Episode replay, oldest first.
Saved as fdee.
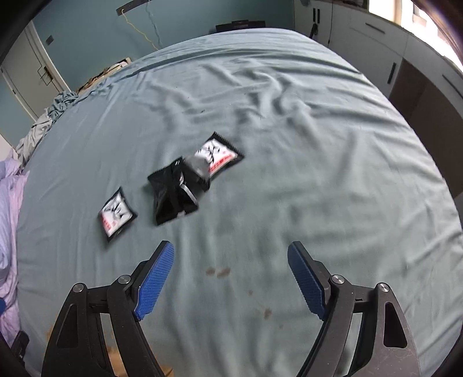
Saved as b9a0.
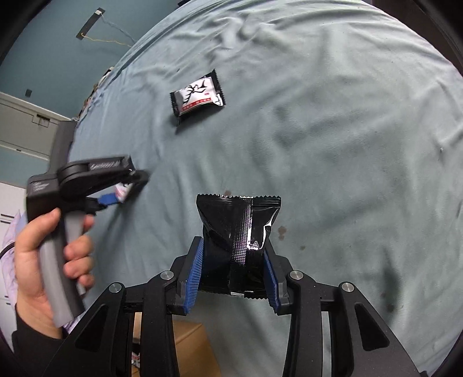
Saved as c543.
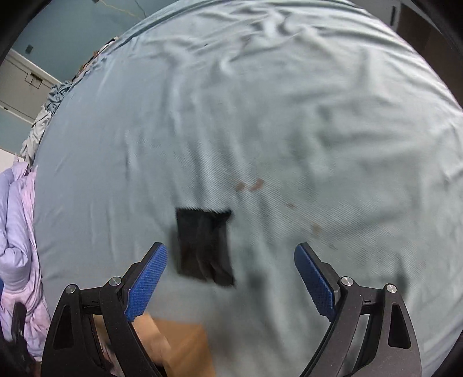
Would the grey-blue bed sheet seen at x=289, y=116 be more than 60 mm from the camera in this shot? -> yes
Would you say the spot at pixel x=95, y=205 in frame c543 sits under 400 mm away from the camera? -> yes
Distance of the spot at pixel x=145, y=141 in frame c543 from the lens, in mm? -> ~171 mm
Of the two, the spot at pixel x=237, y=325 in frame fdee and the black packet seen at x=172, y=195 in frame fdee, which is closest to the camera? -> the spot at pixel x=237, y=325 in frame fdee
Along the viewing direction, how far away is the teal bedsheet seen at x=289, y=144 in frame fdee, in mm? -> ~222 mm
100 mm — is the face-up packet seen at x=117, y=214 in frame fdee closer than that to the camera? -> no
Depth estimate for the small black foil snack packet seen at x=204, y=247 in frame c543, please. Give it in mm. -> ~125 mm
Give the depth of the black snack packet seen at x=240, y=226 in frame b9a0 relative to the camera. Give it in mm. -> ~97 mm
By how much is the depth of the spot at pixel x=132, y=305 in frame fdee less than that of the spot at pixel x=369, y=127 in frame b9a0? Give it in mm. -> 20 mm
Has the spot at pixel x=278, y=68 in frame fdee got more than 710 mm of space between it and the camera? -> no
